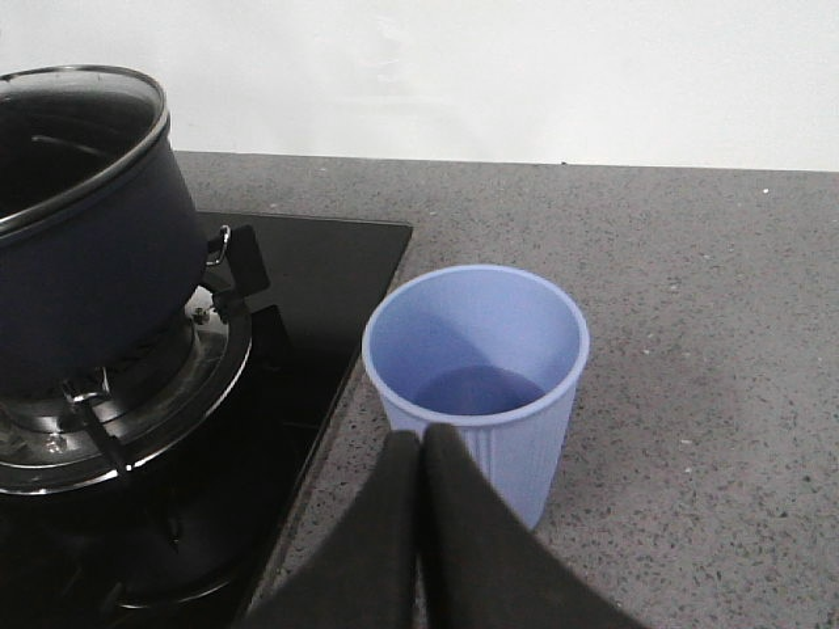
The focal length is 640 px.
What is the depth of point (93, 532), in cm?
30.4
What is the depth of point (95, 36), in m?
0.54
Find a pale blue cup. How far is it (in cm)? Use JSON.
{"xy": [476, 347], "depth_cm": 28.6}
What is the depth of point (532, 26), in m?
0.46
